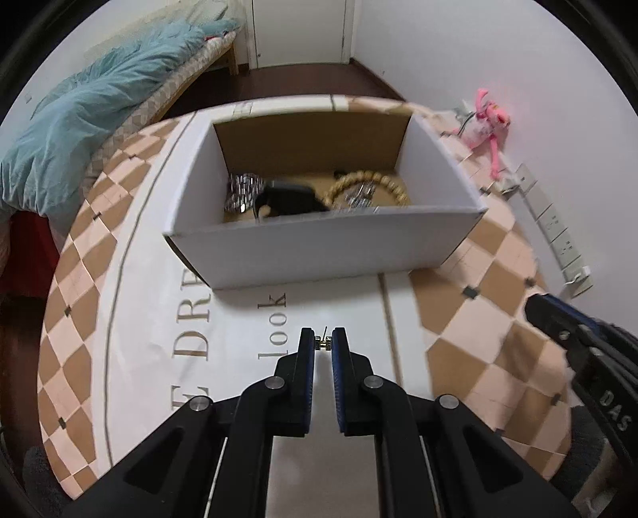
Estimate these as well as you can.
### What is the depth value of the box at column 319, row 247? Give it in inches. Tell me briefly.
Around 5.3 in.

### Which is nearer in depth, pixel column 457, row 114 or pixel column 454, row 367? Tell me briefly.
Looks like pixel column 454, row 367.

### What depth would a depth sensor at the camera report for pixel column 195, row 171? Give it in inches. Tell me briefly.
Roughly 5.3 in.

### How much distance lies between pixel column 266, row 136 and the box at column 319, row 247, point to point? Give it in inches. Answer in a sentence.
I get 4.8 in.

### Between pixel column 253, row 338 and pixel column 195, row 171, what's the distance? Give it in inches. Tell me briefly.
Straight line: 4.6 in.

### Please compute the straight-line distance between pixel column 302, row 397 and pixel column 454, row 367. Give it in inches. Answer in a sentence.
The distance is about 5.1 in.

